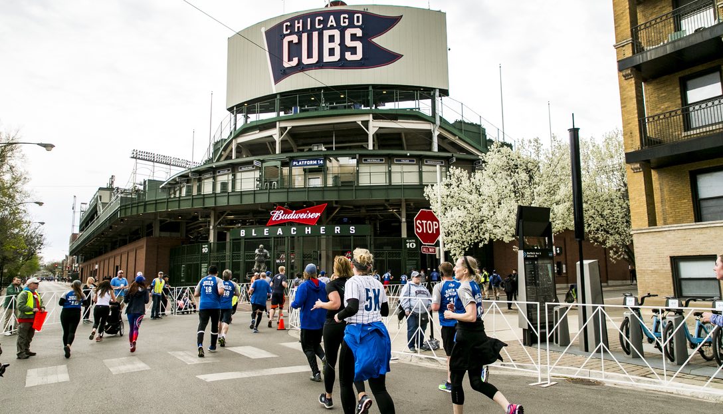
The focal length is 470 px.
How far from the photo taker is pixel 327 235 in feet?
103

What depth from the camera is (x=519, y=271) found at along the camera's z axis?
1092 cm

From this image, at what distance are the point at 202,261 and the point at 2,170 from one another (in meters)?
14.9

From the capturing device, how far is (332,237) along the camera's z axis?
3158cm

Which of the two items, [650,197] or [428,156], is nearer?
[650,197]

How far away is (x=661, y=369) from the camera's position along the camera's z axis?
7.84m

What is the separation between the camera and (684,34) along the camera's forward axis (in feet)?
55.9

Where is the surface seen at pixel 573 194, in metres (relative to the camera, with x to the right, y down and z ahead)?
(4.70, -0.29, 10.45)

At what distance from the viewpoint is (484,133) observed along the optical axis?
4166 cm

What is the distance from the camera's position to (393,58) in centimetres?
3844

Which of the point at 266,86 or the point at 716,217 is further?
the point at 266,86

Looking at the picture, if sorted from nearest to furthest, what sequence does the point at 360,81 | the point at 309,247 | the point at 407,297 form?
1. the point at 407,297
2. the point at 309,247
3. the point at 360,81

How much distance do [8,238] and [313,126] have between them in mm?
26156

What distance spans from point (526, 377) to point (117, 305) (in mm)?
10795

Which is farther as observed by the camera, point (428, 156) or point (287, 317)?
point (428, 156)

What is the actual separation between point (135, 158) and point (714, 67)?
71.1m

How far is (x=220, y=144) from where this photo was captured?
45000 millimetres

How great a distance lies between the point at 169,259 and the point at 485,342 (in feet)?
141

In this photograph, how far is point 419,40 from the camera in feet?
129

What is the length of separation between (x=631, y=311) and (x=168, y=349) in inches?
377

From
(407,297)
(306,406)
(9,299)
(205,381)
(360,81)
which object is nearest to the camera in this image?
(306,406)

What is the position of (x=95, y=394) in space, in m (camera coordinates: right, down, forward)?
(-3.78, 2.66, 6.71)

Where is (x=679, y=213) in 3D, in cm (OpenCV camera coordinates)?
(1129, 25, 1678)
